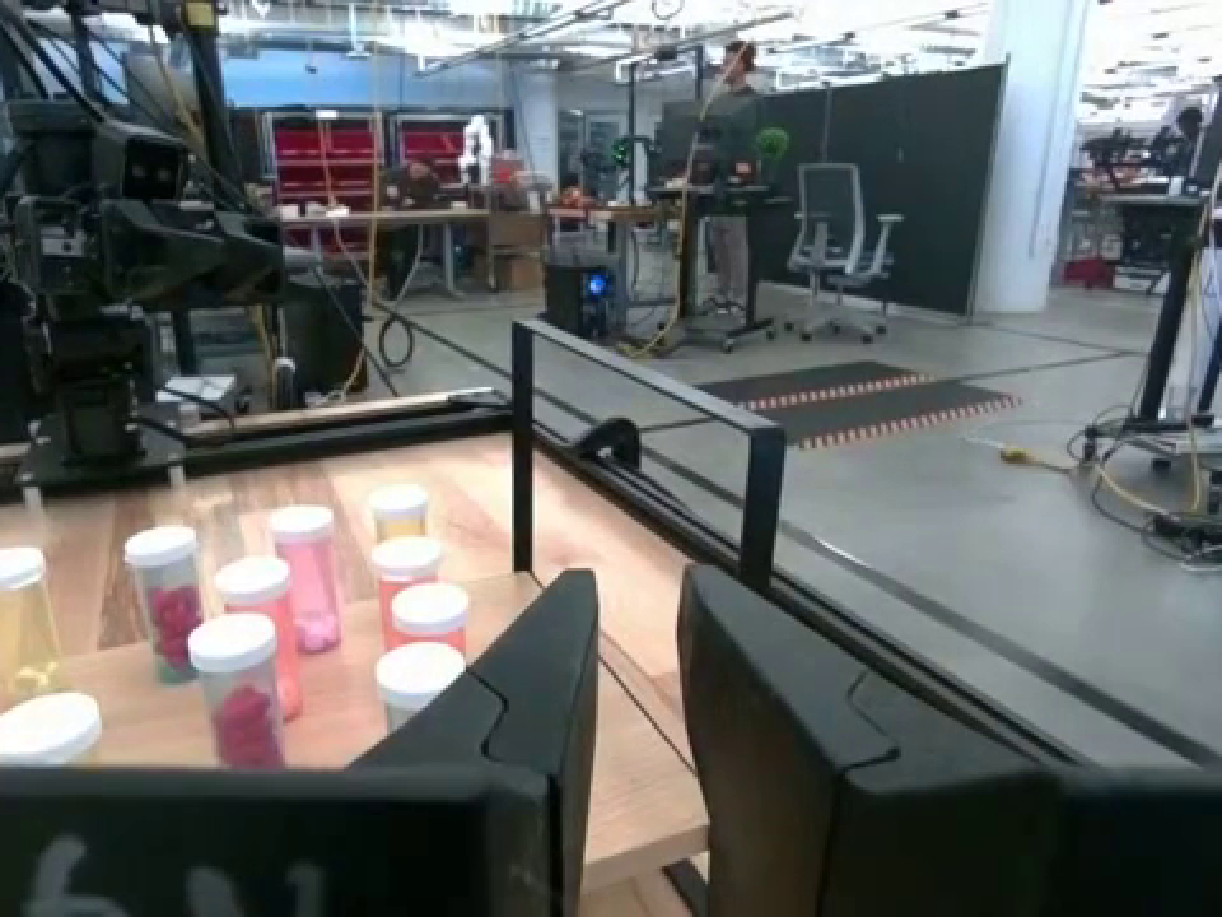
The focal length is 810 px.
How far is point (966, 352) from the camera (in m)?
3.705
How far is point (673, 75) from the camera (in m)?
4.381
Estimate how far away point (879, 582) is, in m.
1.996
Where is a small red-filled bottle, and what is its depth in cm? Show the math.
Pixel: (434, 602)
Opposite edges: (392, 614), (466, 619)
Size in the image = √((466 − 392)² + (619 − 614)²) = 74 px
Real size ≈ 2.5 cm
Depth = focal length × real size / size in the image = 810 × 2.5 / 74 = 27.4 cm
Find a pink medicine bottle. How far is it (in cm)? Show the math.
Pixel: (299, 523)
Opposite edges: (300, 505), (311, 652)
Size in the image = √((311 − 300)² + (652 − 505)²) = 147 px
Real size ≈ 7.0 cm
Depth = focal length × real size / size in the image = 810 × 7.0 / 147 = 38.6 cm
